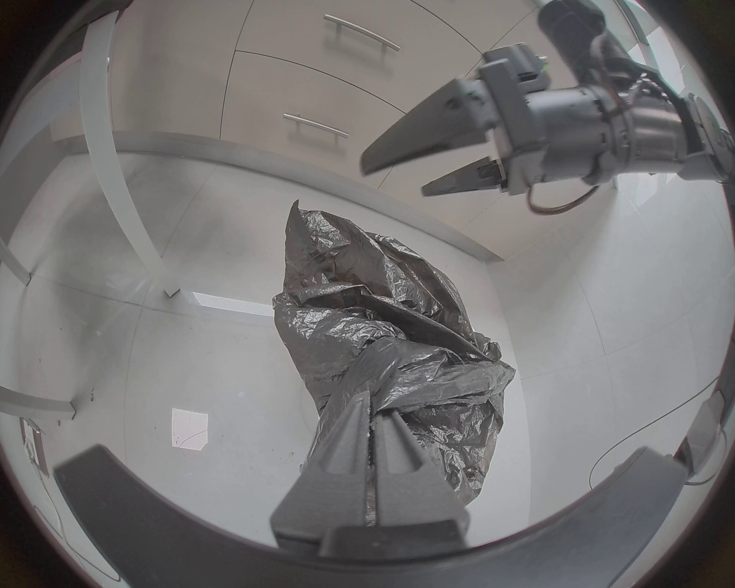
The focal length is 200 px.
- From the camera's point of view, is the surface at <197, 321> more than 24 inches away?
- No
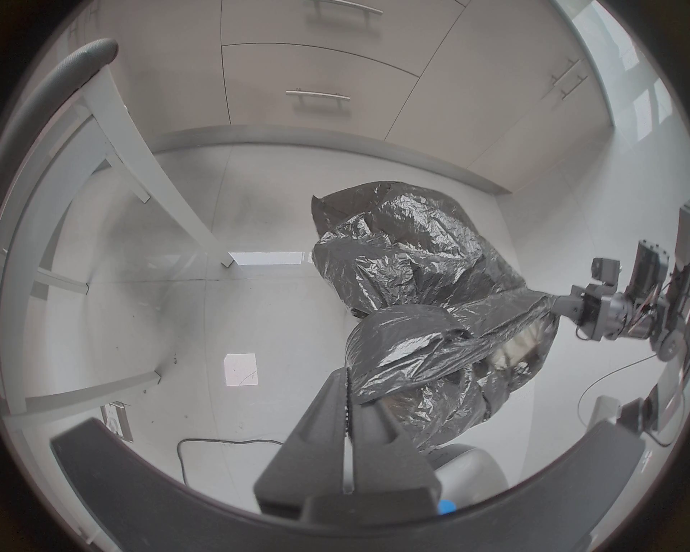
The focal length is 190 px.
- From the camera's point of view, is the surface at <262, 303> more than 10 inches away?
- Yes
